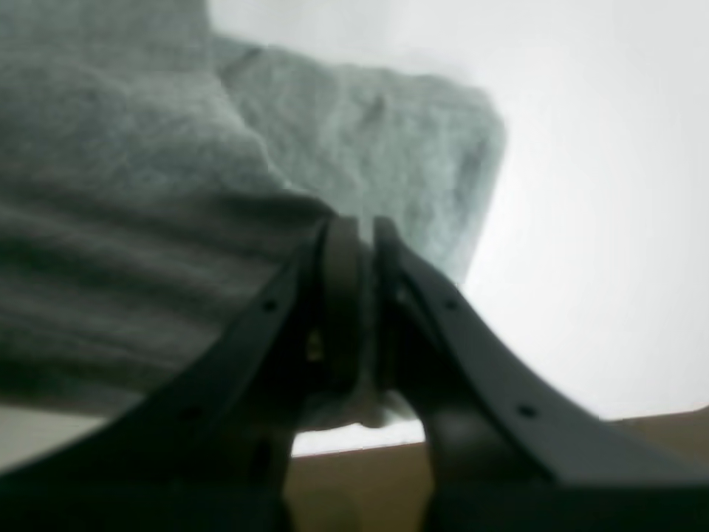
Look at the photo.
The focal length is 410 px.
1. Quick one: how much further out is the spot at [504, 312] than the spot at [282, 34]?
3.4in farther.
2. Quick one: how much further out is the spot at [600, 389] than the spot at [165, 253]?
5.6in farther.
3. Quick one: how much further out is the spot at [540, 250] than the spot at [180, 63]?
3.8in farther.
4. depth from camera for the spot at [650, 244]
It's roughly 10.7in from the lens.
